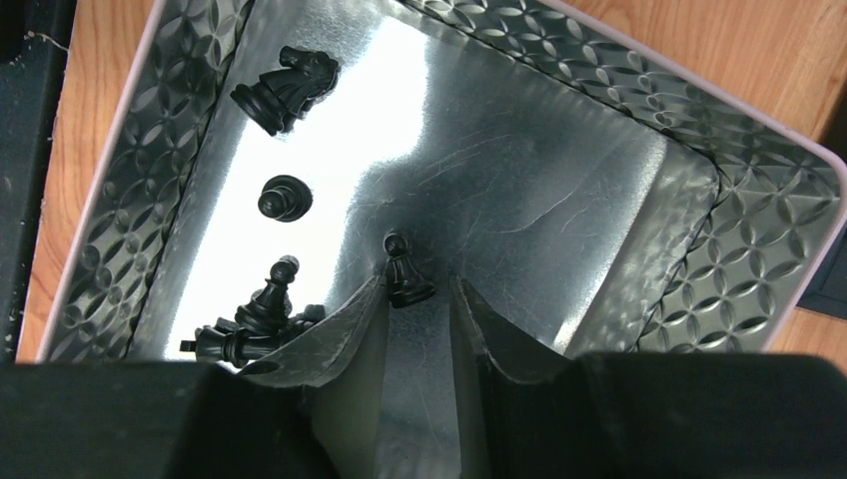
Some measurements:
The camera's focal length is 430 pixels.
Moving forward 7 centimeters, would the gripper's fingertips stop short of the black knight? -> No.
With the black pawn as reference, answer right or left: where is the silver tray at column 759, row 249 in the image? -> Right.
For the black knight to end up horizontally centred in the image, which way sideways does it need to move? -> Right.
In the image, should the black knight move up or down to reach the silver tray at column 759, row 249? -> Down.
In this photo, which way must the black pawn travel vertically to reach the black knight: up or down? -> Up.
